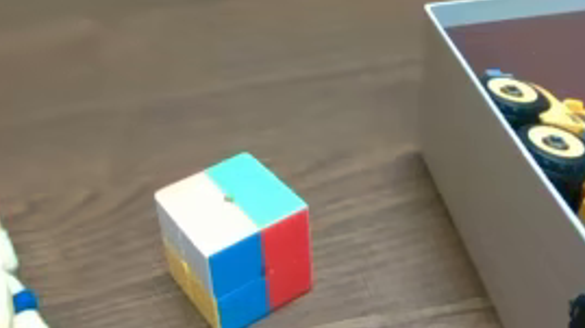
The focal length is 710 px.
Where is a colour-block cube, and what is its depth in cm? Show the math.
Location: (233, 216)
Edge pixels: (201, 172), (276, 307)
Span in the image = √((276 - 201)² + (307 - 172)²) = 154 px
True span ≈ 6.6 cm
Distance = focal length × true span / span in the image = 710 × 6.6 / 154 = 30.4 cm
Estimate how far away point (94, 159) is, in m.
0.42
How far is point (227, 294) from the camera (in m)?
0.29
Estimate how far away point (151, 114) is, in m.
0.46
